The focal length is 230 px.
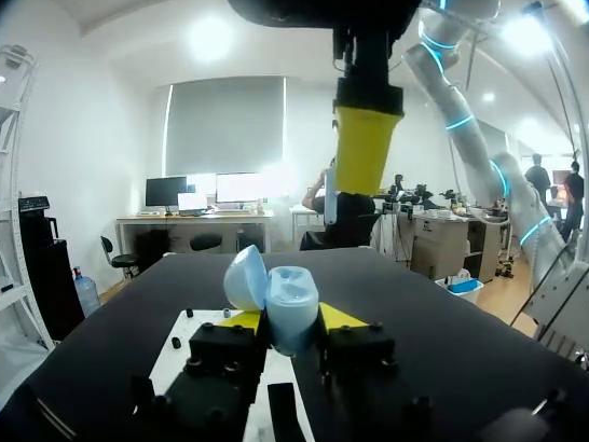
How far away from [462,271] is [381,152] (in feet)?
6.160

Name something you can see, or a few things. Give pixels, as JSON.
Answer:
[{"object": "light blue earbud case", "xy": [289, 302]}]

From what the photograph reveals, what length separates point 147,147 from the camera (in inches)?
93.49

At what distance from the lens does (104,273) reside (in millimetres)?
1610

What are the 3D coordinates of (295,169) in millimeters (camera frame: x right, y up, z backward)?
(7, 610, -2659)

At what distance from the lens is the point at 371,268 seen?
53.4 centimetres

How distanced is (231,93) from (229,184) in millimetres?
1253

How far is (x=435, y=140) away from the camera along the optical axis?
2.685 meters

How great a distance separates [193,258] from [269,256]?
0.762ft

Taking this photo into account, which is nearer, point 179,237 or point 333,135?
point 179,237

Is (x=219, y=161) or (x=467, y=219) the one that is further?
(x=219, y=161)

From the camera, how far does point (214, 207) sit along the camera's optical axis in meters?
2.364

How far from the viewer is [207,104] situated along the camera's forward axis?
244.3 cm

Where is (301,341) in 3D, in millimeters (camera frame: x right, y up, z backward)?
(4, -58, -99)

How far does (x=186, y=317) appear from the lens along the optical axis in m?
0.297

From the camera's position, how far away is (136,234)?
2157mm

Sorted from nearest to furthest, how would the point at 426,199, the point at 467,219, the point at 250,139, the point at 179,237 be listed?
the point at 467,219 → the point at 426,199 → the point at 179,237 → the point at 250,139

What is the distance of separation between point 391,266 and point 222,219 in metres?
1.633
